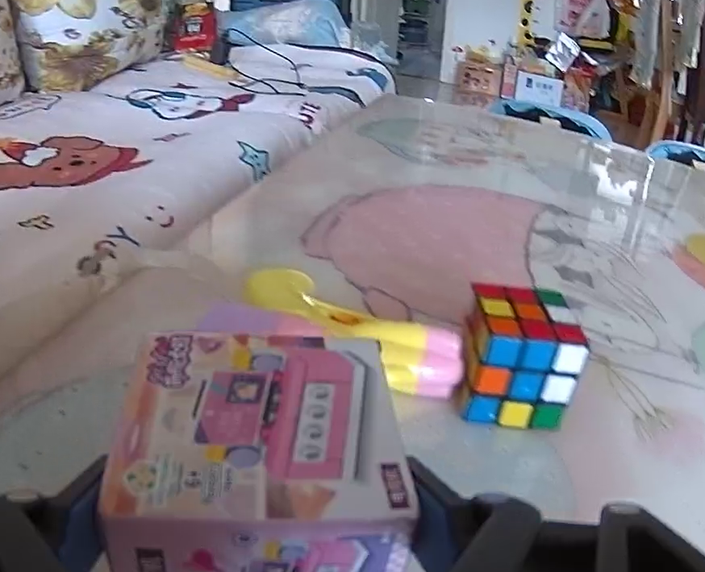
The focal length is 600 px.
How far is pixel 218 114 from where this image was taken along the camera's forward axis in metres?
1.05

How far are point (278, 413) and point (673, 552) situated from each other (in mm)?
78

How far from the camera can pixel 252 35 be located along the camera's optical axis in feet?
5.45

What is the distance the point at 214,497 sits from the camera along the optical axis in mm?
100

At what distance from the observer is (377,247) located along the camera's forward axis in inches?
16.54

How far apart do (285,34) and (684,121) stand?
1.43m

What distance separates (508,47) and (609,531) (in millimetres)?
4014

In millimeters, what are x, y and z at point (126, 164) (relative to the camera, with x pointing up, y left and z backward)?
(173, 310, -786)

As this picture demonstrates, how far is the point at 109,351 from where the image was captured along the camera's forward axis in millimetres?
280

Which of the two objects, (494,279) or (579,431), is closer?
(579,431)

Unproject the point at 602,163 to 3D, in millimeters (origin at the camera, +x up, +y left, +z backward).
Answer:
(164, -333, -739)

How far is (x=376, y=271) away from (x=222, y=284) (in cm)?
10.0

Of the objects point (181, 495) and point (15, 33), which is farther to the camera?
point (15, 33)

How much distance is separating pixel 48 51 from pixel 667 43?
212.3cm

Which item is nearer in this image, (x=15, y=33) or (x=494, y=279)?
(x=494, y=279)

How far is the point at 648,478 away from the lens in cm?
24.0

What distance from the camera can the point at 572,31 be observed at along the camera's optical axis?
339.3 cm

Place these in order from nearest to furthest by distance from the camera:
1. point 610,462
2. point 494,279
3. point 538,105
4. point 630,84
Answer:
point 610,462 → point 494,279 → point 538,105 → point 630,84

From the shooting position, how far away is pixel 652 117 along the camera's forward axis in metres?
2.30

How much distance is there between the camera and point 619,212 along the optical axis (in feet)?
1.87

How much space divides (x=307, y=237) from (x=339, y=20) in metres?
1.46

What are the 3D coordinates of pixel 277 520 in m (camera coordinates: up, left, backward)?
(-0.041, 0.012, -0.098)

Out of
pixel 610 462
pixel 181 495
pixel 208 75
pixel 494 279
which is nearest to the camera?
pixel 181 495
